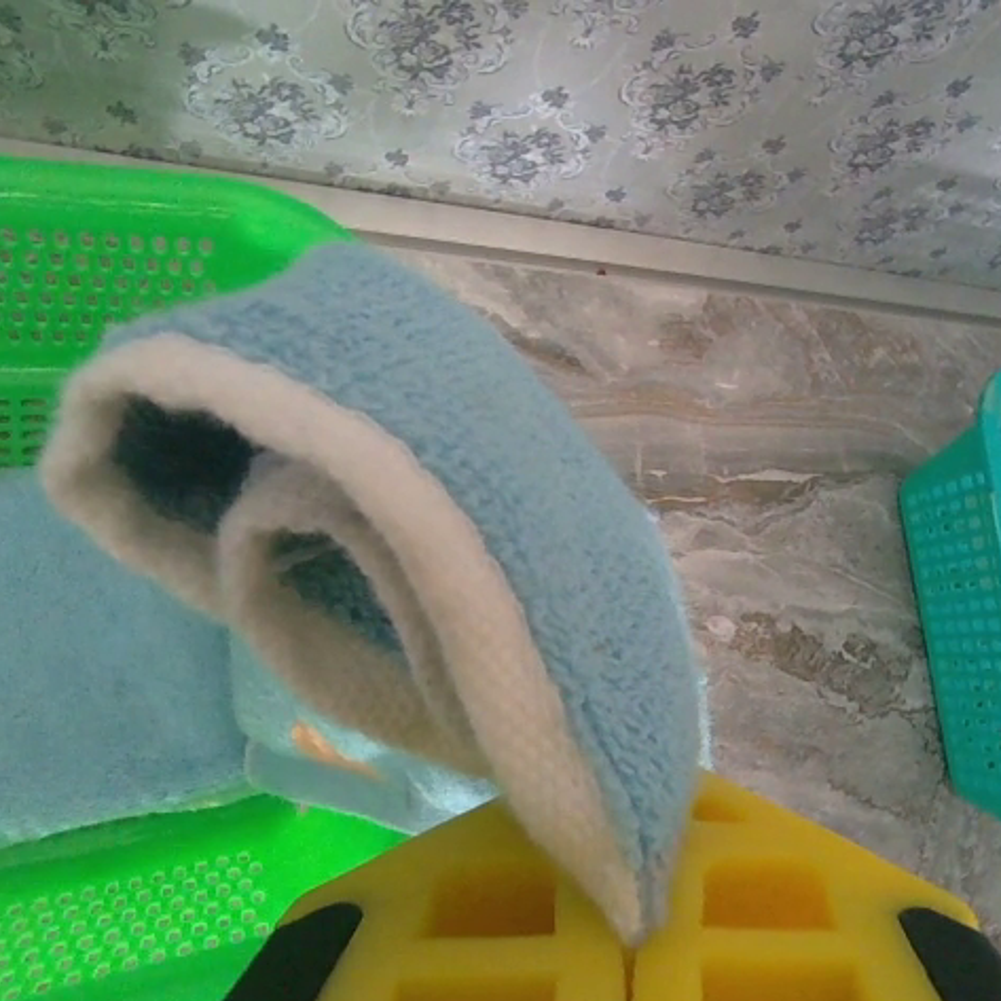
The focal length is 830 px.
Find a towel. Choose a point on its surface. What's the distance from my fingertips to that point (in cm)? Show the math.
Where the fingertips would meet: at (627, 821), depth ≈ 9.3 cm
Towel: at (415, 572), depth ≈ 6.0 cm
Forward = object depth - fingertip depth = 6.0 - 9.3 = -3.3 cm
Right of the fingertips ≈ -1.6 cm
Down from the fingertips ≈ -3.0 cm
Distance = sqrt(forward^2 + right^2 + down^2) = sqrt((-3.3)^2 + (-1.6)^2 + (-3.0)^2) = 4.7 cm
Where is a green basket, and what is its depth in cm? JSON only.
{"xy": [56, 233], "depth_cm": 27.2}
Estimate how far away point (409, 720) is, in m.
0.076
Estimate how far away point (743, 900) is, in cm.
7.1
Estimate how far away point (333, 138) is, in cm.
38.0
